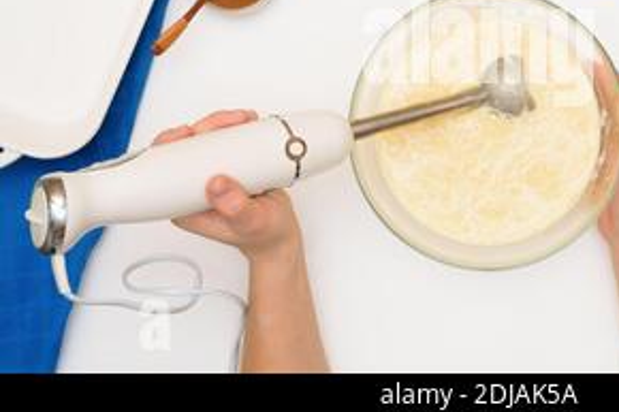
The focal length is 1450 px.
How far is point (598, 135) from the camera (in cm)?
116.0
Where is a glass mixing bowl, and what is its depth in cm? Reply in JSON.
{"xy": [524, 18], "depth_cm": 117.6}
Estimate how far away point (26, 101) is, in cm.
119.0
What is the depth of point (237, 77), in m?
1.23
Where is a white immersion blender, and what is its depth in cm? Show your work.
Position in the image: (235, 159)
Edges: (30, 235), (521, 77)
Apparent span = √((521 - 30)² + (235 - 77)²) = 516 px
Actual span ≈ 36.2 cm
Distance = focal length · actual span / apparent span = 1450 · 36.2 / 516 = 101.7 cm
